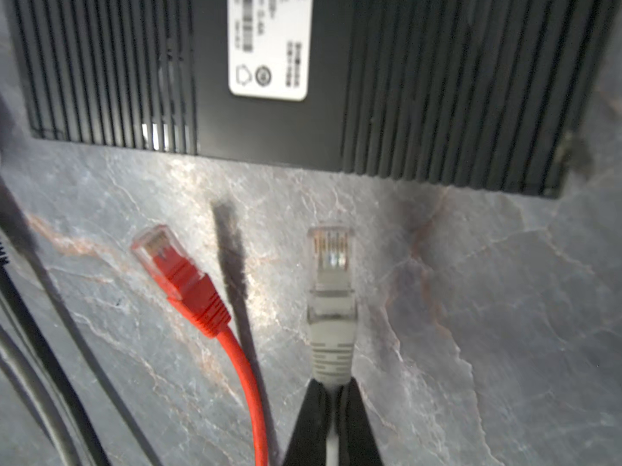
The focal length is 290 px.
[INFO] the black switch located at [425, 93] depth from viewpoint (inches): 2.5
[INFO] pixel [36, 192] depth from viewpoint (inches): 5.1
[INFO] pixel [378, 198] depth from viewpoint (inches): 3.9
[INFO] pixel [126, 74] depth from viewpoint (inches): 3.0
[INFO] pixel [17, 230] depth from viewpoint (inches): 5.4
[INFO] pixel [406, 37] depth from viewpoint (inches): 2.4
